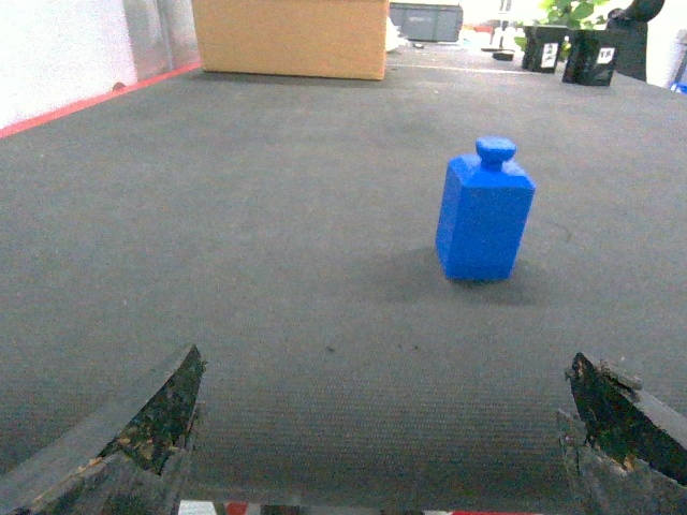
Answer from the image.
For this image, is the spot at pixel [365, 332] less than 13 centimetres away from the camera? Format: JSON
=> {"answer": false}
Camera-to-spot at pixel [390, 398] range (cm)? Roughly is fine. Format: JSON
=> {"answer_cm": 22}
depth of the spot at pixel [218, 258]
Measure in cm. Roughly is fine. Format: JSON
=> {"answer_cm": 32}
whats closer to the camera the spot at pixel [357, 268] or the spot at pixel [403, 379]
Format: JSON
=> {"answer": "spot at pixel [403, 379]"}
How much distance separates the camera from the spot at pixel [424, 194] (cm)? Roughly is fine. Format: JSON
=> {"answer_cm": 43}
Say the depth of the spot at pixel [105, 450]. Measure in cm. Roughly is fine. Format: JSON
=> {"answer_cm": 7}
